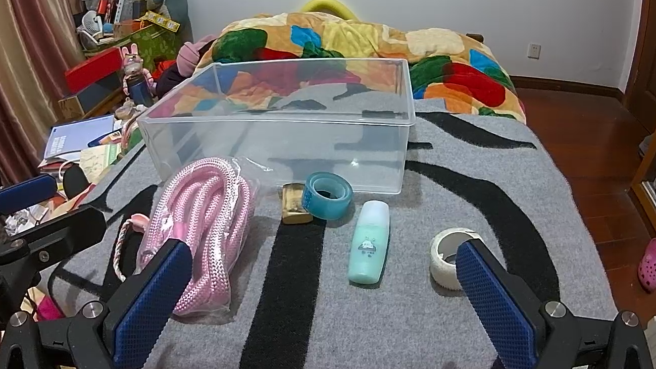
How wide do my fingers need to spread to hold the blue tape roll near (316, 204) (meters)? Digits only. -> 0.036
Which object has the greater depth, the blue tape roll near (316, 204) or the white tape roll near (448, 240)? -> blue tape roll
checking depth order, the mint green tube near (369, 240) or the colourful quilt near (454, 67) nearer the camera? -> mint green tube
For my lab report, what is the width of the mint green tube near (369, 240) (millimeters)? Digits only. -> 24
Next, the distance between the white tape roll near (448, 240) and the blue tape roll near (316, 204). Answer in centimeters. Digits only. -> 10.1
